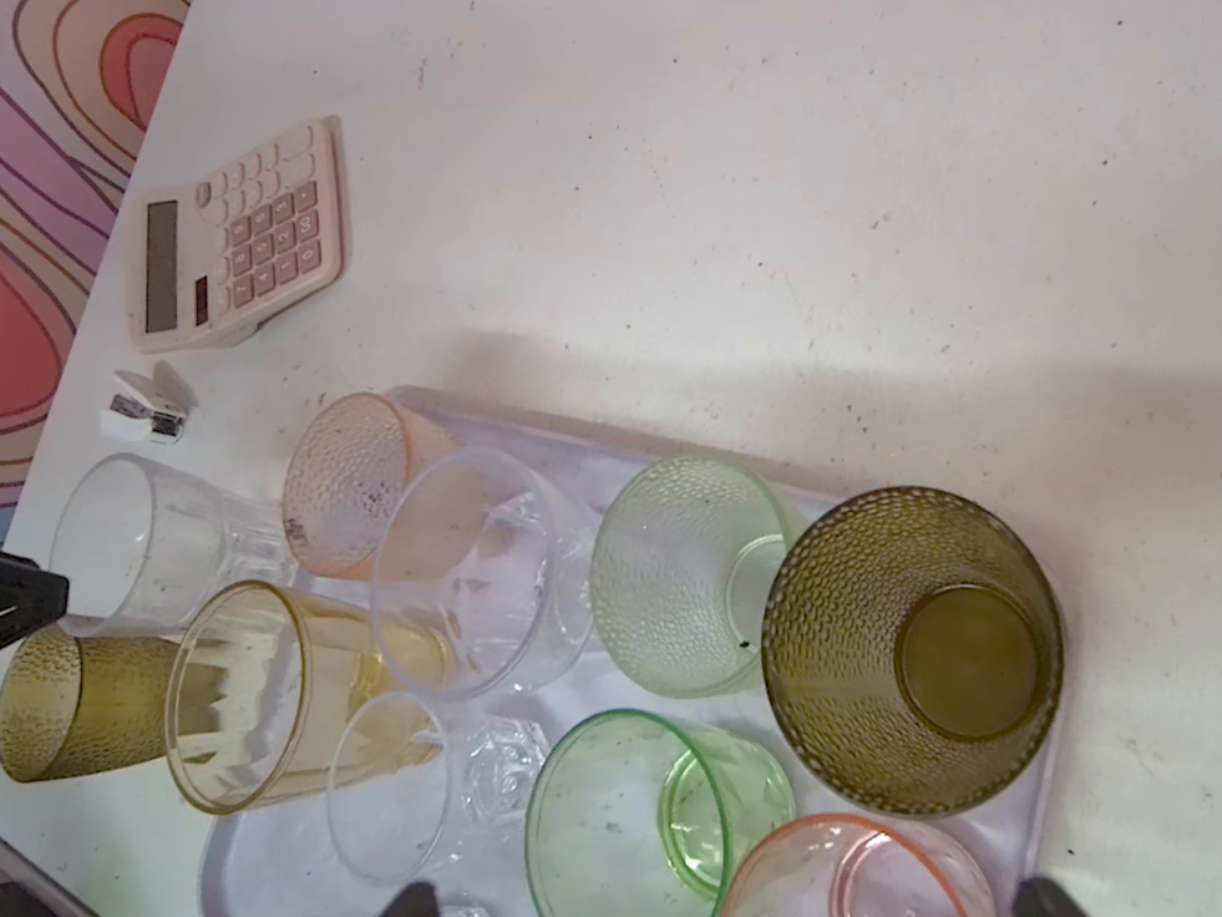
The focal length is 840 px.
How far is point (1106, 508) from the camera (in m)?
0.29
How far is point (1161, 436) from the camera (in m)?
0.29
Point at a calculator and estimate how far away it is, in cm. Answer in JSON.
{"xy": [233, 242], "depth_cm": 53.2}
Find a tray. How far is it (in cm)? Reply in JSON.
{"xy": [275, 875], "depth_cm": 41.8}
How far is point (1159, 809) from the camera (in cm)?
26.2
